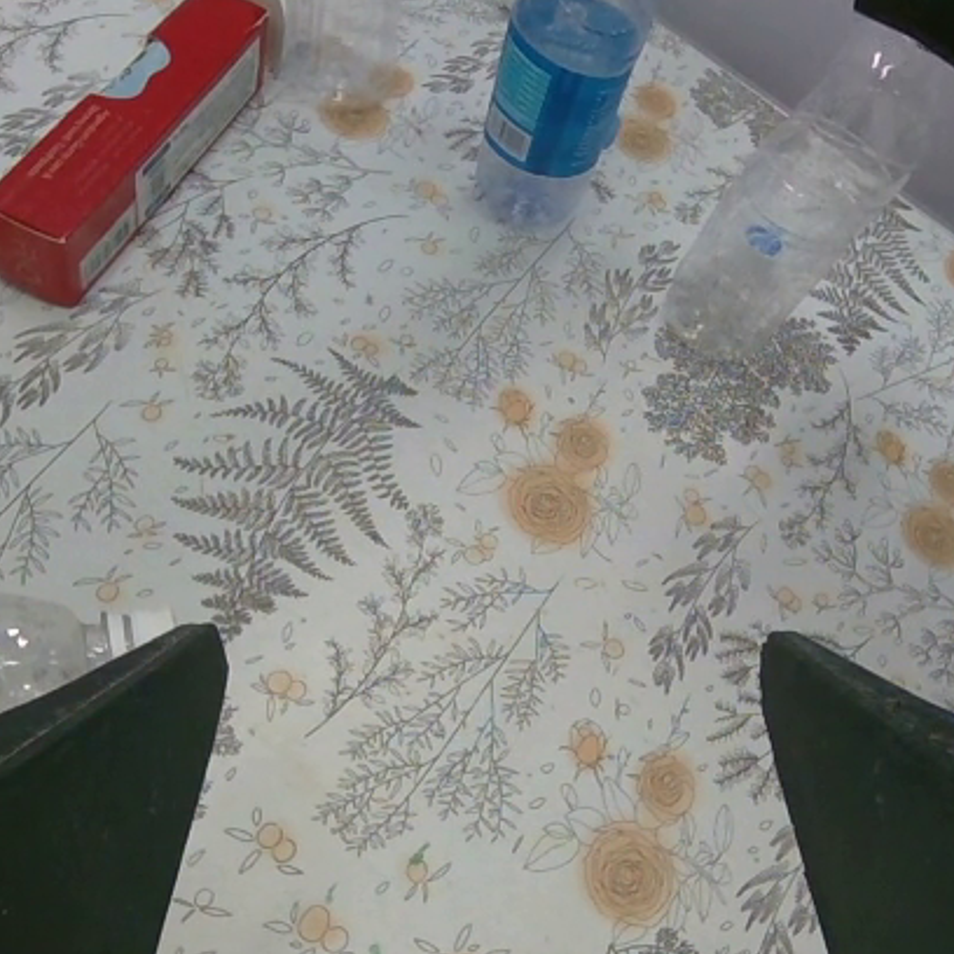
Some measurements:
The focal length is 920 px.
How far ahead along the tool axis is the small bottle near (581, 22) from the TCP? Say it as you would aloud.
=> Fourteen inches.
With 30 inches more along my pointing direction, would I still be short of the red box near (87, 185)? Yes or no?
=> No.
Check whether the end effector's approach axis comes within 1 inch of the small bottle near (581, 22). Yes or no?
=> No.
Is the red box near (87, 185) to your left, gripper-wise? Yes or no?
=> Yes.
